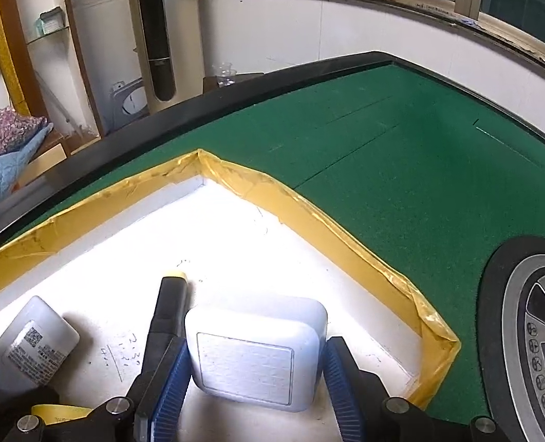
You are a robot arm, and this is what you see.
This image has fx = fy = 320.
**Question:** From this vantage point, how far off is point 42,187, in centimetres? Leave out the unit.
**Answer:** 22.3

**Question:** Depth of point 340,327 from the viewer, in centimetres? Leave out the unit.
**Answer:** 14.6

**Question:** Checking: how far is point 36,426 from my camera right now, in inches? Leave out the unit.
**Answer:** 2.0

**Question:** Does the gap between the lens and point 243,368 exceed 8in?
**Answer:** No

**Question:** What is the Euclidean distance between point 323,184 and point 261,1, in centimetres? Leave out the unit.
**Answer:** 152.3

